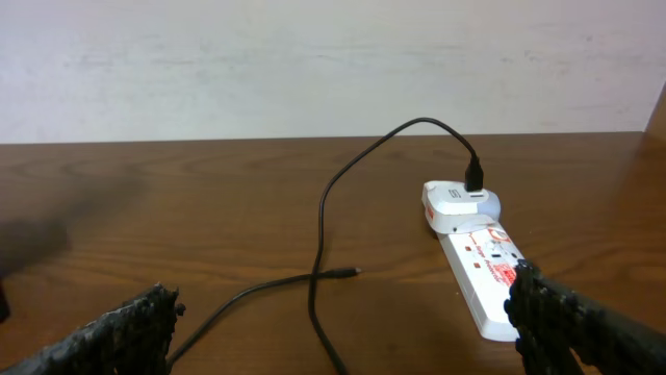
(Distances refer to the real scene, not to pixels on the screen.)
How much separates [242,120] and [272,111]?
0.056 metres

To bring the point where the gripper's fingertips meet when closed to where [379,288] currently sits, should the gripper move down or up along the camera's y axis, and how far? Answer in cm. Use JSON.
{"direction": "down", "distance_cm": 5.8}

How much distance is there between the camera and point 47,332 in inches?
10.86

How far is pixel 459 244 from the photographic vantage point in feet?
1.051

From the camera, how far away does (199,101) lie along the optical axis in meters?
0.585

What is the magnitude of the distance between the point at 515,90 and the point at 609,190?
214 millimetres

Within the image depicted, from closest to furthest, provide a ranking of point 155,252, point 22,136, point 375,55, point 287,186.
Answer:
point 155,252 < point 287,186 < point 375,55 < point 22,136

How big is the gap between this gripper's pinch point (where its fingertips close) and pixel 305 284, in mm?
228

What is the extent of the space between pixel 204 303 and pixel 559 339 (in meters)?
0.285

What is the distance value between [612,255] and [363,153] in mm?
322

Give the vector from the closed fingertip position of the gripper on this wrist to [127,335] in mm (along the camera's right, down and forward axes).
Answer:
(-44, -2, -22)

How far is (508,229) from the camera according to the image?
37.3cm

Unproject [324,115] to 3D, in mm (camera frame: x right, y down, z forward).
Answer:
(-10, -125, 593)

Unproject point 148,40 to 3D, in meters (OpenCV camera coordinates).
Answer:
(-0.291, -0.234, 0.537)

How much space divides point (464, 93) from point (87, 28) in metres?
0.619

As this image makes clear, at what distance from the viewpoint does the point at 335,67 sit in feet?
1.809

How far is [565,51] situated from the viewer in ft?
1.735

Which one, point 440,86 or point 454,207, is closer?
point 454,207

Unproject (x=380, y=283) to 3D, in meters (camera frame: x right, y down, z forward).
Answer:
(0.047, 0.091, 0.313)

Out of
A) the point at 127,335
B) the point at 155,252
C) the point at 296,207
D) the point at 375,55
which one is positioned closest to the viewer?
the point at 127,335

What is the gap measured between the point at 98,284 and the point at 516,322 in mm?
360

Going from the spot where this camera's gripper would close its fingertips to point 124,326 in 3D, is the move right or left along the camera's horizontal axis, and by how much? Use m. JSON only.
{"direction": "left", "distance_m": 0.045}

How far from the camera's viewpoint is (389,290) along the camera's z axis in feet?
1.007

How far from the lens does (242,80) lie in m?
0.566

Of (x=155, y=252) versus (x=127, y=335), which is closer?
(x=127, y=335)

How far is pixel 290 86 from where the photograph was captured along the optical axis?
56.9 centimetres

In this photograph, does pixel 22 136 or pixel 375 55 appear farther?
pixel 22 136
